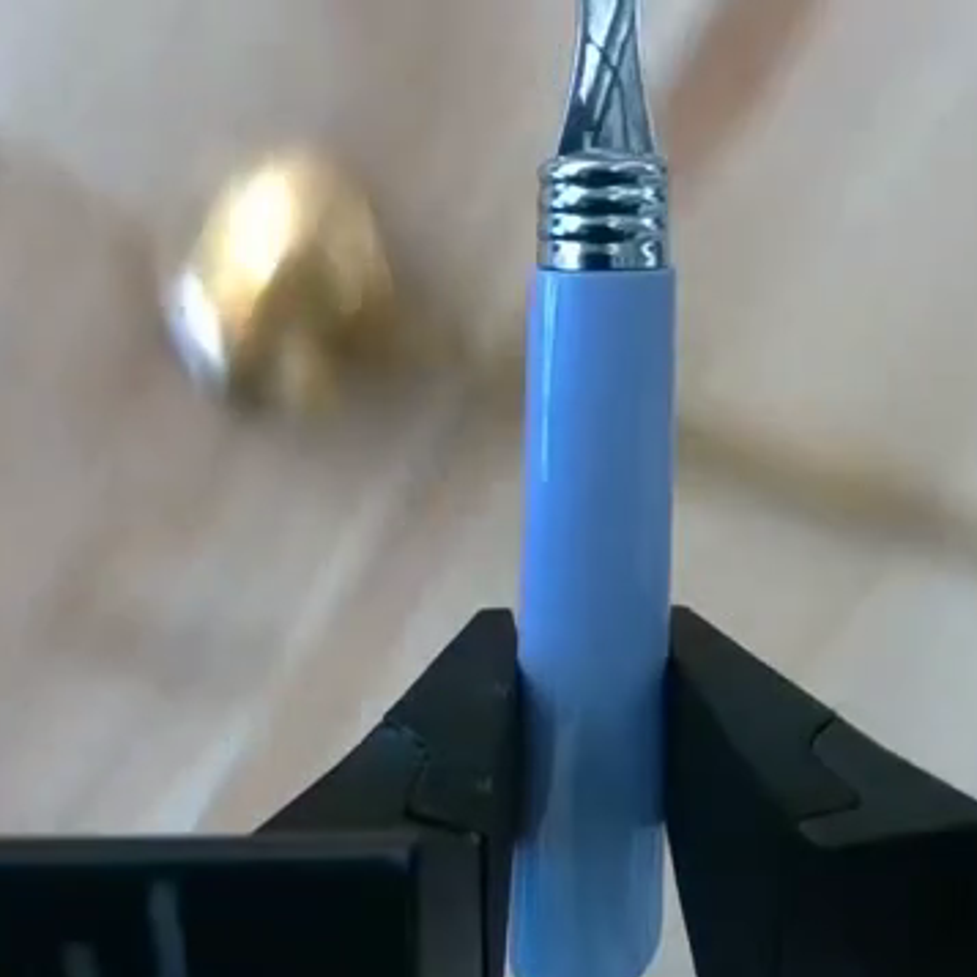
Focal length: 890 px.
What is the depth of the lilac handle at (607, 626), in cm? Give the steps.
Physical size ≈ 1.3 cm
Endpoints: (521, 624), (666, 628)
Size in the image = √((666 − 521)² + (628 − 624)²) = 145 px
Distance from the camera = focal length × physical size / size in the image = 890 × 1.3 / 145 = 8.0 cm
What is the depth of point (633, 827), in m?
0.081
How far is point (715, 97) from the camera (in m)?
0.145
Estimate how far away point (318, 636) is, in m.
0.159
